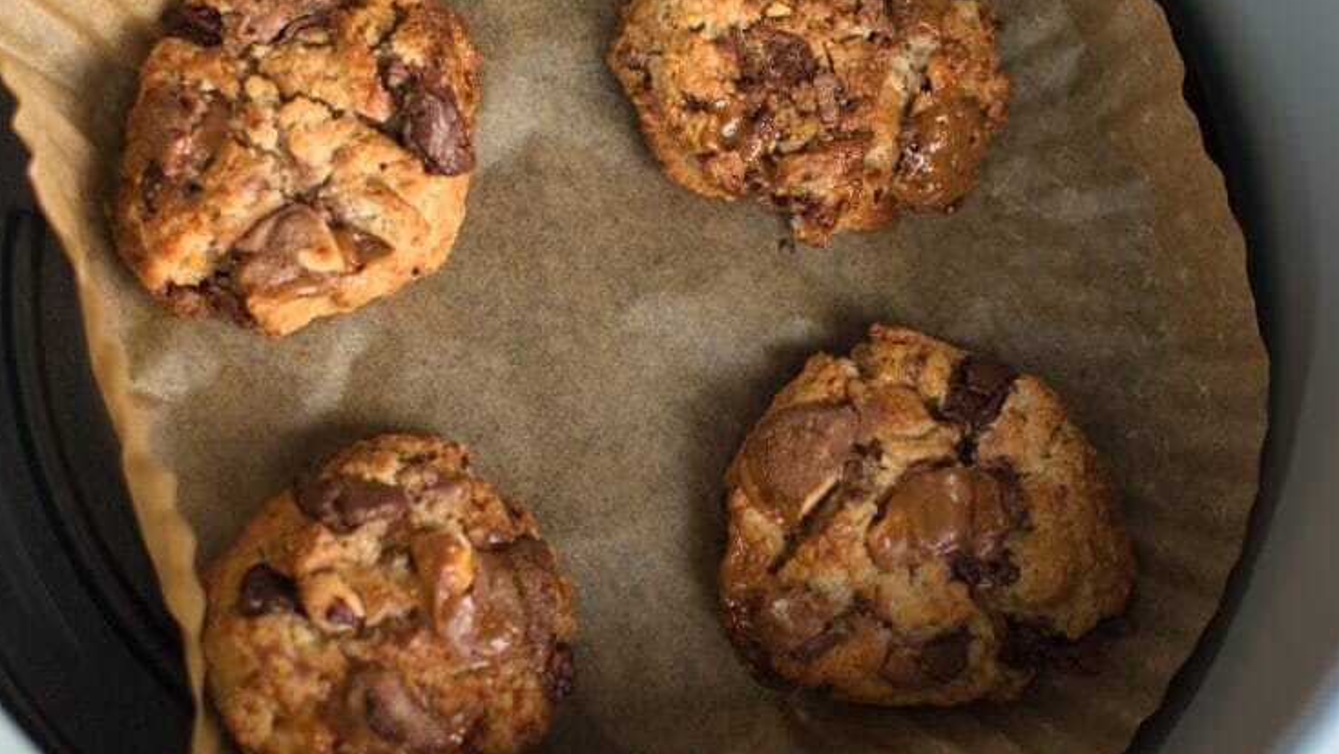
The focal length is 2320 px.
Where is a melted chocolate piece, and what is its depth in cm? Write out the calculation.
Position in the image: (947, 515)
Edges: (867, 537), (1018, 495)
Size in pixels = √((1018 - 867)² + (537 - 495)²) = 157 px
True size ≈ 2.6 cm
Depth = focal length × true size / size in pixels = 2320 × 2.6 / 157 = 38.4 cm
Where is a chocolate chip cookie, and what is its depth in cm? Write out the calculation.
Position in the image: (916, 530)
Edges: (732, 539), (1117, 517)
Size in pixels = √((1117 - 732)² + (539 - 517)²) = 386 px
True size ≈ 6.4 cm
Depth = focal length × true size / size in pixels = 2320 × 6.4 / 386 = 38.5 cm
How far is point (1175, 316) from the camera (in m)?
0.39
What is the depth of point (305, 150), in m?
0.38
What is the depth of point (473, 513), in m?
0.38
